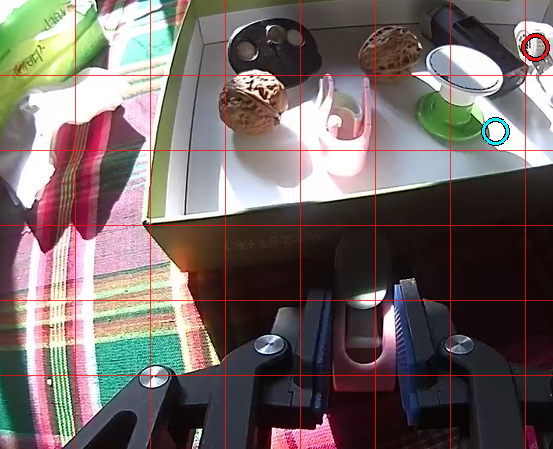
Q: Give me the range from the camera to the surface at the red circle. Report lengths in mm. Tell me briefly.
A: Roughly 155 millimetres from the viewpoint.
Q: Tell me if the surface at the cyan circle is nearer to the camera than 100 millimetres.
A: no
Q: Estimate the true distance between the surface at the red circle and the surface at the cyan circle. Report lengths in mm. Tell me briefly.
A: Approximately 66 millimetres.
